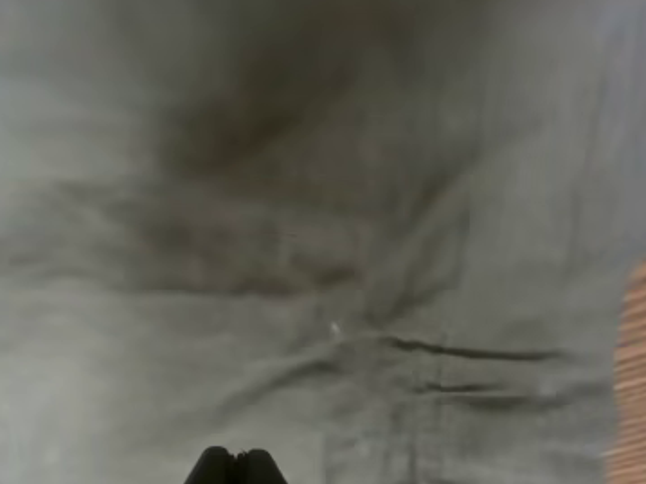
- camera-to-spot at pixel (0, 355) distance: 6.0 inches
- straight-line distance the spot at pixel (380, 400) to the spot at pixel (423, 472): 1.2 inches
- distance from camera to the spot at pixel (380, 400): 6.4 inches
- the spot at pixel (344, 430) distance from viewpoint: 6.6 inches
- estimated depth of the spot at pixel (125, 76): 5.0 inches
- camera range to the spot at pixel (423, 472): 6.9 inches
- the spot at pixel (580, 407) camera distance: 6.6 inches
